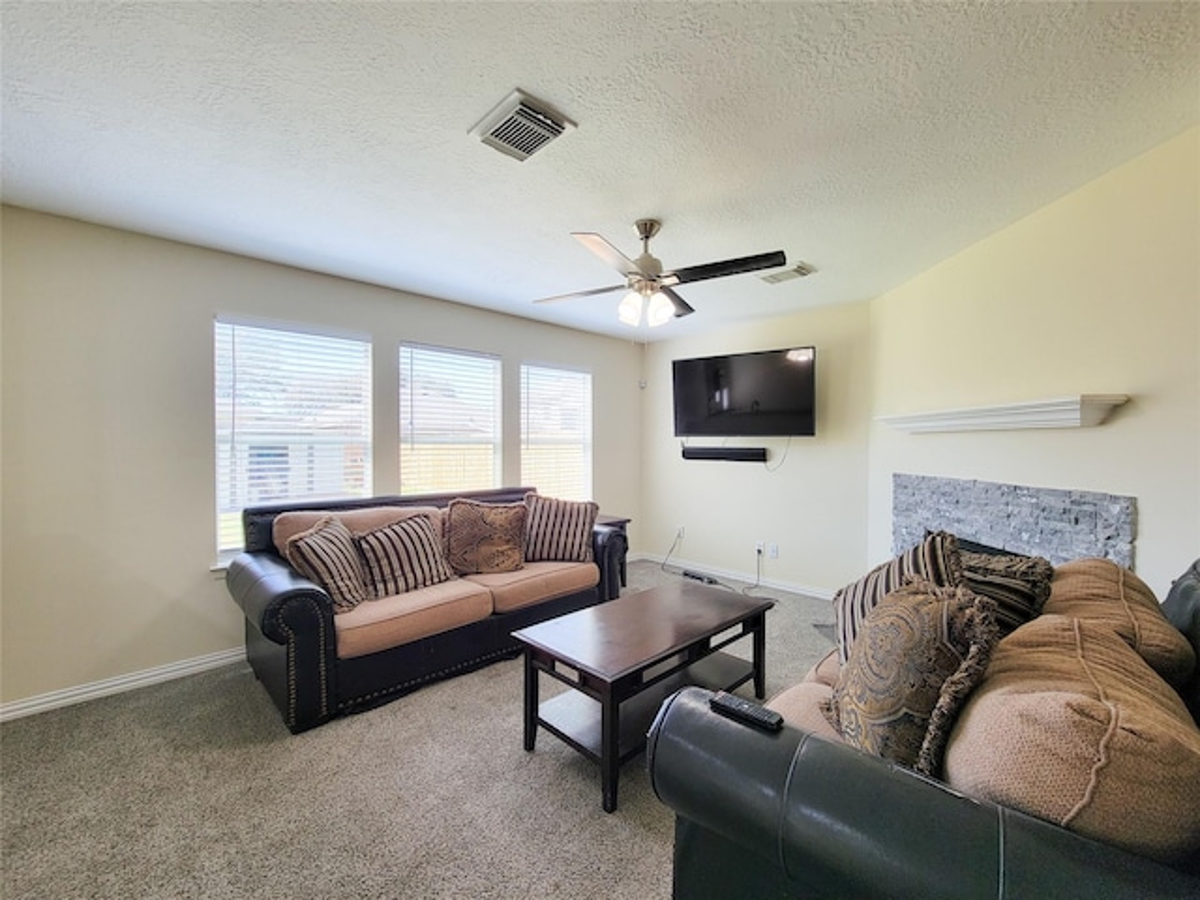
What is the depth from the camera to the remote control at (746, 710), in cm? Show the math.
Edges: (709, 699), (784, 725)
Real size across the line of sight ≈ 17.3 cm
Size in the image = √((784 − 709)² + (725 − 699)²) = 79 px
Focal length ≈ 500 px
Depth = focal length × real size ÷ size in the image = 500 × 17.3 ÷ 79 = 109.5 cm
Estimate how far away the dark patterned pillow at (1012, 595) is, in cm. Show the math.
Edges: (961, 574), (1052, 574)
Real size across the line of sight ≈ 27.7 cm
Size in the image = 1052 − 961 = 91 px
Depth = focal length × real size ÷ size in the image = 500 × 27.7 ÷ 91 = 152.2 cm
